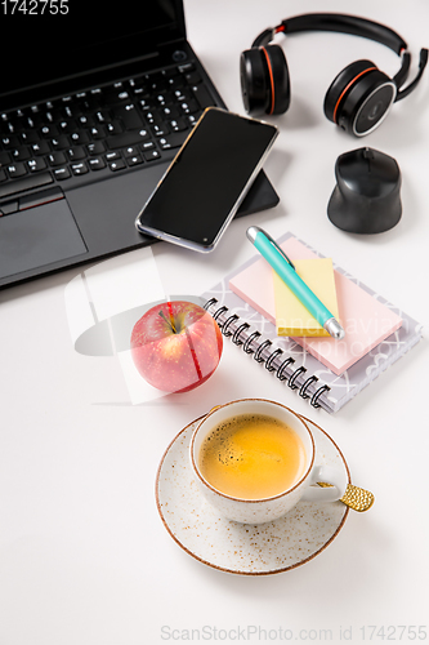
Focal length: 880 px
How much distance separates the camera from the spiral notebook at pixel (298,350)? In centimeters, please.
approx. 75.0cm
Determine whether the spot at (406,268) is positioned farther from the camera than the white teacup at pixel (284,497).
yes
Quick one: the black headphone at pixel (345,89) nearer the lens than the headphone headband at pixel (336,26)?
yes
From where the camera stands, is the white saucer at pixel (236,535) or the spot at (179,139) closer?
the white saucer at pixel (236,535)
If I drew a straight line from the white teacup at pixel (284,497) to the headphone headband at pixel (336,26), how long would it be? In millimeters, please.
approx. 619mm
